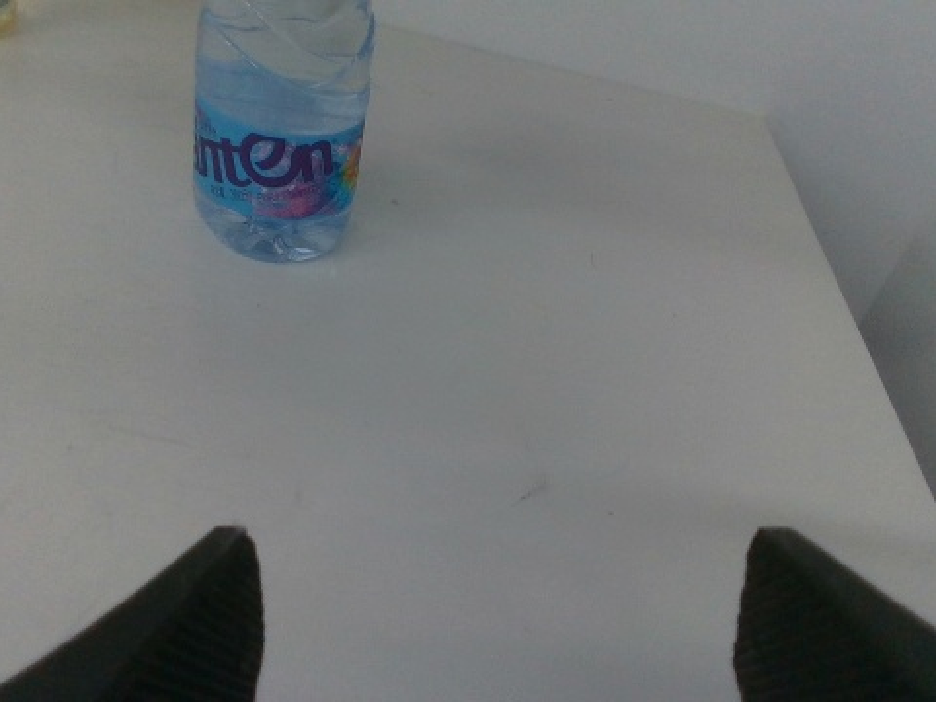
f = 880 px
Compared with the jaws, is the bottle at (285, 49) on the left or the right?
left
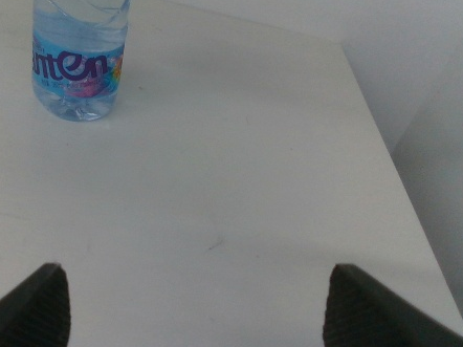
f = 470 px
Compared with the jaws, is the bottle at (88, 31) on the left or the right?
left
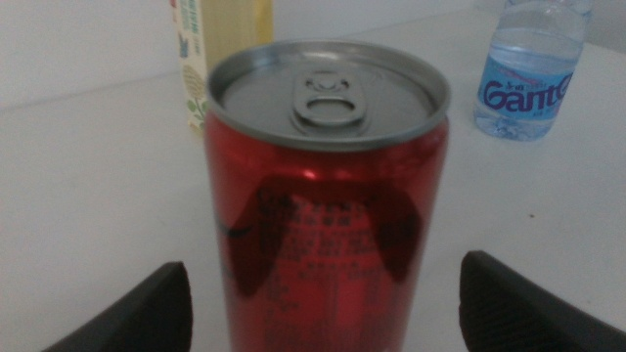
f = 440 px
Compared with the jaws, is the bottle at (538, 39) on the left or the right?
right
